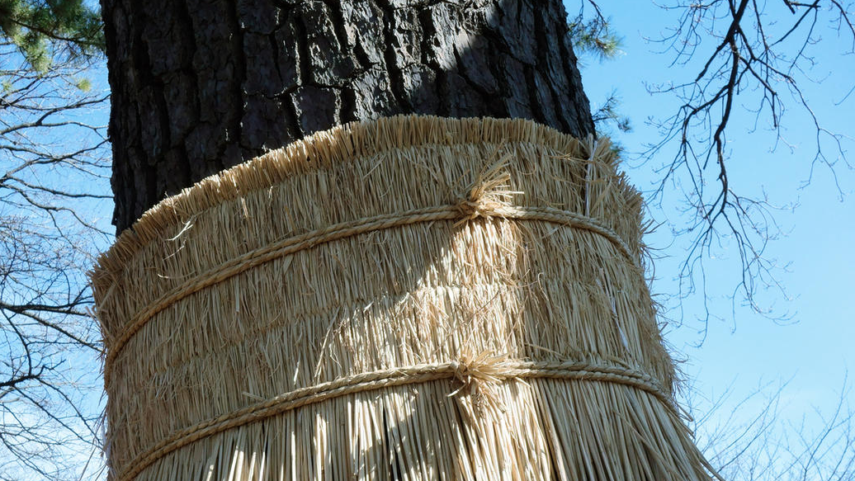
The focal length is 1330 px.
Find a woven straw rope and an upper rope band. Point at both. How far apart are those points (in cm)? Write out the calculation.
Woven straw rope: at (384, 379), depth ≈ 161.4 cm
Upper rope band: at (363, 226), depth ≈ 169.3 cm
Gap in the image plane ≈ 19.3 cm
Depth gap = 169.3 - 161.4 = 7.9 cm
Total distance = √(gap in the image plane² + depth gap²) = √(19.3² + 7.9²) = 20.9 cm
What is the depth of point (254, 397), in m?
1.660
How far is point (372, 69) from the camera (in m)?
1.881
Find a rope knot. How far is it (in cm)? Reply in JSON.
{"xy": [487, 193], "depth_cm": 171.3}
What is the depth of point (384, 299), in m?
1.659
